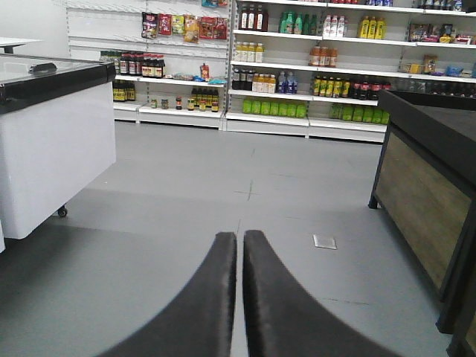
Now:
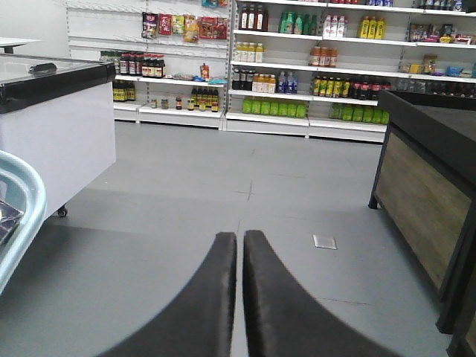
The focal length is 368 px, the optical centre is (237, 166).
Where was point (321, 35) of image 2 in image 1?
[321, 35]
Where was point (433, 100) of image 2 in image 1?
[433, 100]
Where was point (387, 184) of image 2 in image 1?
[387, 184]
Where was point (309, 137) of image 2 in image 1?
[309, 137]
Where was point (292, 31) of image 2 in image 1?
[292, 31]
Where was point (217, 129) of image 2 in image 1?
[217, 129]
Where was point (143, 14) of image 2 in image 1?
[143, 14]
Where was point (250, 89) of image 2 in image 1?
[250, 89]
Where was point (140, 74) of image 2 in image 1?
[140, 74]
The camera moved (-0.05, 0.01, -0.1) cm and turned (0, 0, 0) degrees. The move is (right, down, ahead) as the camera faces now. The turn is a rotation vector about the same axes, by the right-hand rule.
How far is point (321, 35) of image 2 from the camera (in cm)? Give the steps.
In image 1: (321, 35)
Lens distortion: small
With the camera's turn undone = (321, 35) rotated by (0, 0, 0) degrees = (321, 35)
Disparity in x = 321 - 321 = 0 px, too small to triangulate
Estimated depth ≈ 378.6 cm
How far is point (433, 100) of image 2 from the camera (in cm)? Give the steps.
In image 1: (433, 100)
Lens distortion: small
With the camera's turn undone = (433, 100) rotated by (0, 0, 0) degrees = (433, 100)
Disparity in x = 433 - 433 = 0 px, too small to triangulate
Estimated depth ≈ 208.1 cm
